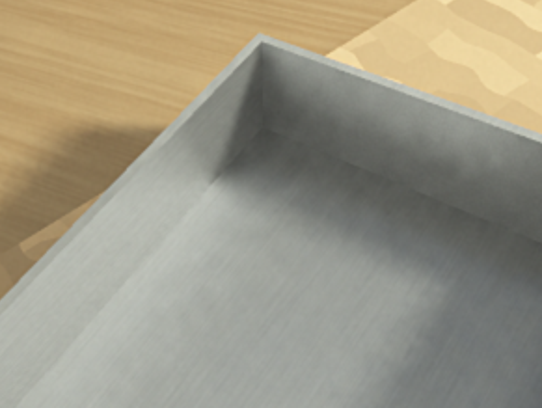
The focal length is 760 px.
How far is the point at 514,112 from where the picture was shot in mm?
223

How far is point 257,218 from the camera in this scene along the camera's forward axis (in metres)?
0.195

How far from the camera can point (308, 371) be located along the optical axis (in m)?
0.167

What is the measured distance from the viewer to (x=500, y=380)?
0.544 ft

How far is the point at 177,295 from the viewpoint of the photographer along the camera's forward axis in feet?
0.588

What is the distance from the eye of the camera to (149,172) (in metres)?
0.171

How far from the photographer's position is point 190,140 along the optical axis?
0.182m

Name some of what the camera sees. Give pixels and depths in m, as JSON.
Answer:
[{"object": "tray", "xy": [254, 375], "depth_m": 0.166}]

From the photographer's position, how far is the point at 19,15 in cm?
25.7
